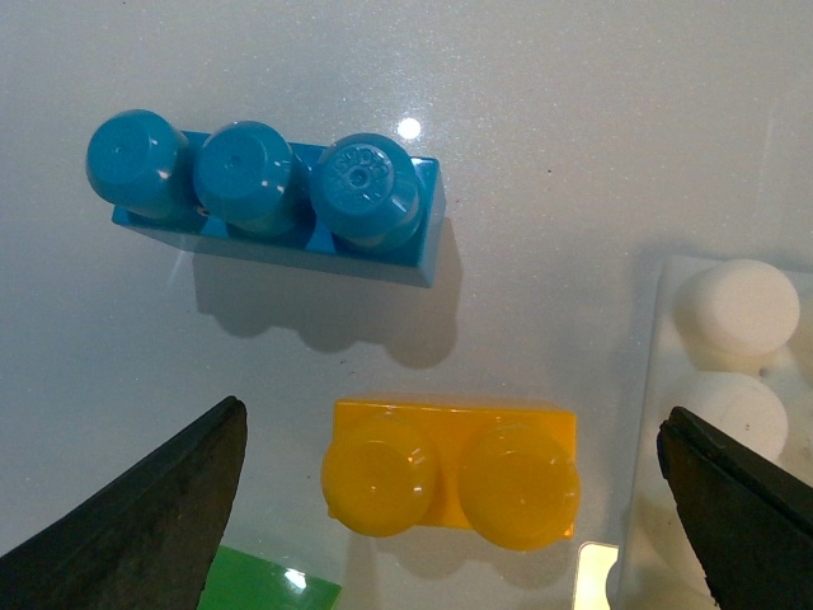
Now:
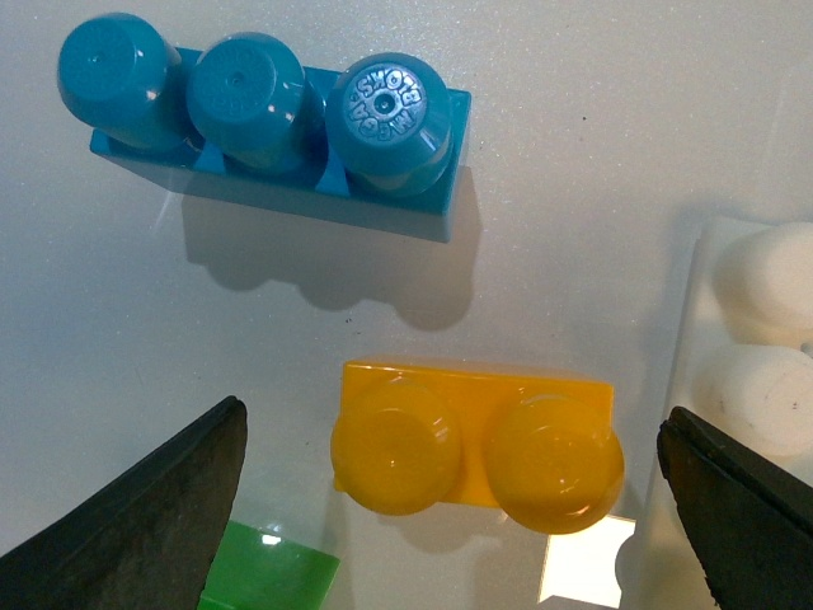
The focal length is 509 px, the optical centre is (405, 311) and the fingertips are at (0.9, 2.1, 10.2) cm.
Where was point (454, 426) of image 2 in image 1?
[432, 455]
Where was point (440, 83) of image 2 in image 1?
[406, 157]
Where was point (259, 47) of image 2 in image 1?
[253, 134]
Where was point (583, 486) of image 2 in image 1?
[543, 506]
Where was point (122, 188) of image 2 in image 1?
[140, 250]
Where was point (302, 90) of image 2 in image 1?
[291, 166]
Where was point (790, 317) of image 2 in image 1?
[738, 345]
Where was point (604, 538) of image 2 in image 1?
[592, 565]
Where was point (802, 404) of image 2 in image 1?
[753, 425]
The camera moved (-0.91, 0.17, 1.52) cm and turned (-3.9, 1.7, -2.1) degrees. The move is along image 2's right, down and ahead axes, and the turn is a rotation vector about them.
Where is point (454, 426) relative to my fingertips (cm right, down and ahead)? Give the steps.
In image 1: (432, 455)
Lens distortion: small
Corrected for the turn = (432, 455) rotated by (3.9, -1.7, 2.1) degrees = (412, 419)
Disparity in x = 412 - 454 = -42 px
Pixels from centre = 412 - 405 = 7 px
Depth = (focal length · move right - pixels from centre · move ahead) / disparity = (509 · (-0.91) - 7 · 1.52) / (-42) = (-463.19 - 10.64) / (-42) = -473.83 / (-42) = 11.3 cm
Right of the camera = (x - centre x) · depth / focal length = (454 - 405) · 11.3 / 509 = 1.1 cm
Down from the camera = (y - centre y) · depth / focal length = (426 - 311) · 11.3 / 509 = 2.6 cm
From the fingertips = (right, down, depth) - fingertips = (1.1, 2.6, 11.3) - (0.9, 2.1, 10.2) = (0.2, 0.5, 1.1) cm
If I closed now, would that point be between the fingertips? maybe
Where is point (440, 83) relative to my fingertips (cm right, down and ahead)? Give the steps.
In image 1: (406, 157)
Lens distortion: small
Corrected for the turn = (406, 157) rotated by (3.9, -1.7, 2.1) degrees = (397, 118)
Disparity in x = 397 - 440 = -43 px
Pixels from centre = 397 - 405 = -8 px
Depth = (focal length · move right - pixels from centre · move ahead) / disparity = (509 · (-0.91) - (-8) · 1.52) / (-43) = (-463.19 - (-12.16)) / (-43) = -451.03 / (-43) = 10.5 cm
Right of the camera = (x - centre x) · depth / focal length = (440 - 405) · 10.5 / 509 = 0.7 cm
Down from the camera = (y - centre y) · depth / focal length = (83 - 311) · 10.5 / 509 = -4.7 cm
From the fingertips = (right, down, depth) - fingertips = (0.7, -4.7, 10.5) - (0.9, 2.1, 10.2) = (-0.2, -6.8, 0.3) cm
If I closed now, would that point be between the fingertips? no
